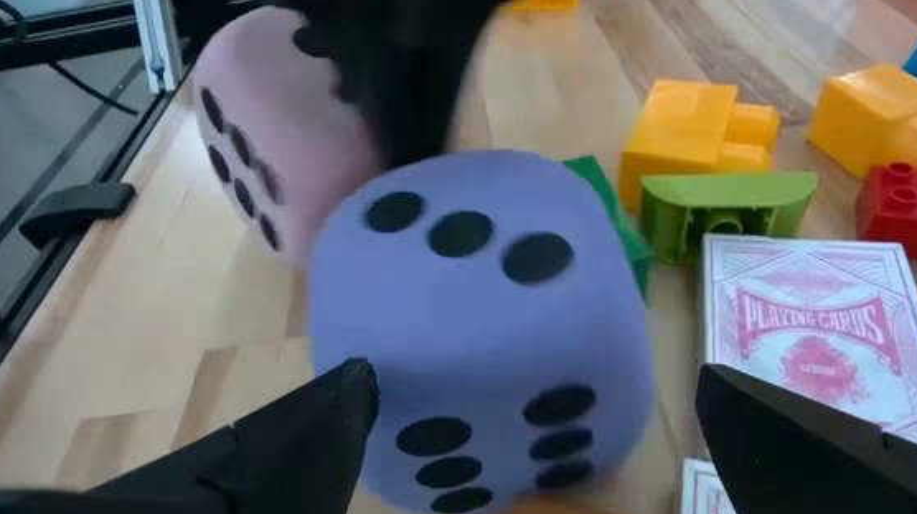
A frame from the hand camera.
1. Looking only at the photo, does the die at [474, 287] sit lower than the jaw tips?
No.
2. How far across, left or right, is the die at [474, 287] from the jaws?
Something like 0.013 metres left.
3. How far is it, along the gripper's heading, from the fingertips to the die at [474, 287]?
0.015 metres or so.
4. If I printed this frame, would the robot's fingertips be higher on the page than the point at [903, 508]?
Yes.
